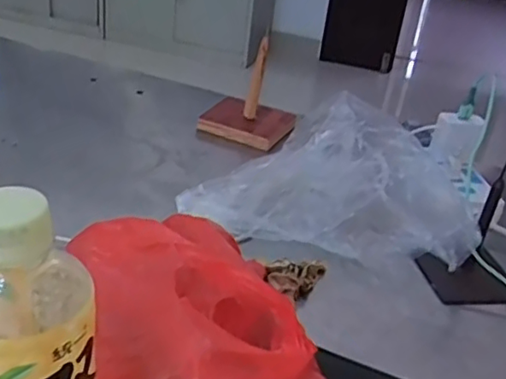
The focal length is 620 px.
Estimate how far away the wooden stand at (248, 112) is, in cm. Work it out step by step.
Endpoints: (269, 38), (197, 128)
Real span ≈ 14.6 cm
Apparent span = √((269 − 197)² + (128 − 38)²) = 115 px
Depth = focal length × real span / apparent span = 620 × 14.6 / 115 = 78.7 cm
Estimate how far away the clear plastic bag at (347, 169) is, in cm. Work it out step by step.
Endpoints: (184, 190), (469, 255)
Real span ≈ 28.3 cm
Apparent span = √((469 − 184)² + (255 − 190)²) = 292 px
Depth = focal length × real span / apparent span = 620 × 28.3 / 292 = 60.1 cm
